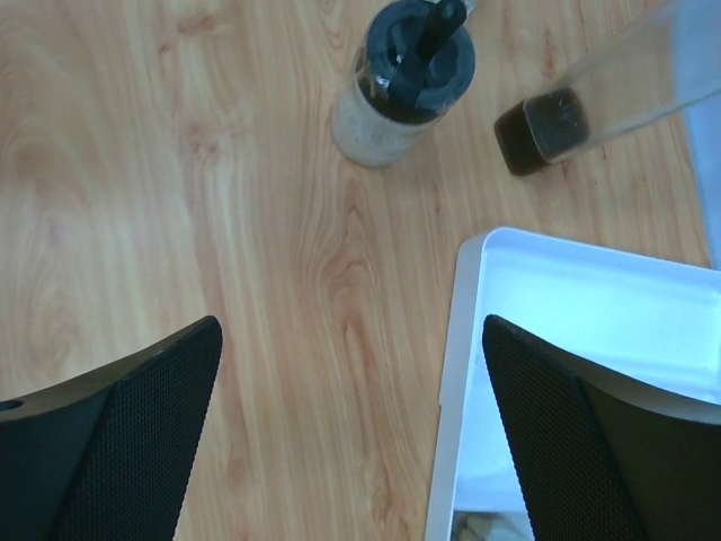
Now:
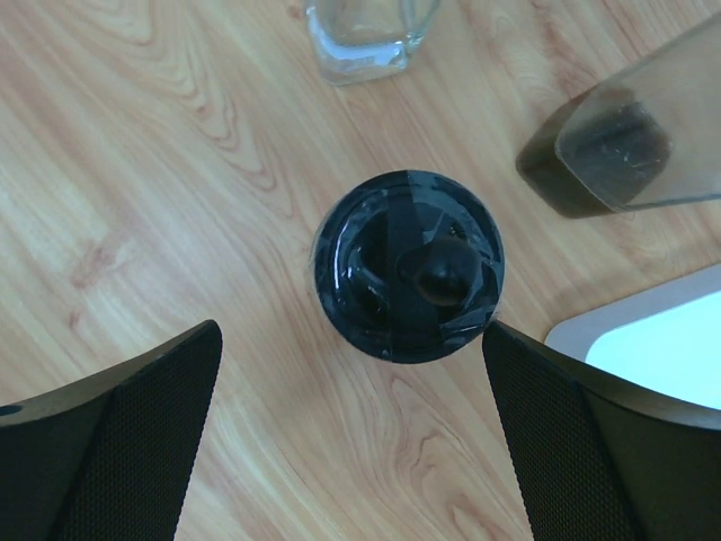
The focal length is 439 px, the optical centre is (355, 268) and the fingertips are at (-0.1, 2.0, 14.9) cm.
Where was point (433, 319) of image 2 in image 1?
[416, 92]
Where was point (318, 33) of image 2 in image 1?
out of view
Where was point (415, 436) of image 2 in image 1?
[347, 257]
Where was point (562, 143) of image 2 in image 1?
[528, 101]
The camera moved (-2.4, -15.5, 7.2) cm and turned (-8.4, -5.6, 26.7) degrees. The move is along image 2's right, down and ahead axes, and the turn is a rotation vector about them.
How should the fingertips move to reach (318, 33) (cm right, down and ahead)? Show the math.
In image 1: out of view, so can't triangulate
Depth ≈ 21.4 cm
Right of the camera = (x - centre x) × depth / focal length = (318 - 355) × 21.4 / 439 = -1.8 cm
Down from the camera = (y - centre y) × depth / focal length = (33 - 268) × 21.4 / 439 = -11.5 cm
From the fingertips = (right, down, depth) - fingertips = (-1.8, -11.5, 21.4) - (-0.1, 2.0, 14.9) = (-1.7, -13.5, 6.5) cm
Would the fingertips close on that exact spot? no
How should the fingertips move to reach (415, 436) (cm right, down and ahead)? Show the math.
In image 1: (347, 257)
Lens distortion: small
With the camera's turn undone = (347, 257) rotated by (8.4, 5.6, -26.7) degrees = (370, 189)
Disparity in y = 189 - 436 = -247 px
Pixels from centre = 189 - 268 = -79 px
Depth = (focal length × move down - pixels from centre × move ahead) / disparity = (439 × (-15.5) - (-79) × 7.2) / (-247) = (-6804.5 - (-568.8)) / (-247) = -6235.7 / (-247) = 25.2 cm
Right of the camera = (x - centre x) × depth / focal length = (415 - 355) × 25.2 / 439 = 3.4 cm
Down from the camera = (y - centre y) × depth / focal length = (436 - 268) × 25.2 / 439 = 9.6 cm
From the fingertips = (right, down, depth) - fingertips = (3.4, 9.6, 25.2) - (-0.1, 2.0, 14.9) = (3.5, 7.6, 10.3) cm
Would the fingertips close on that exact spot? no
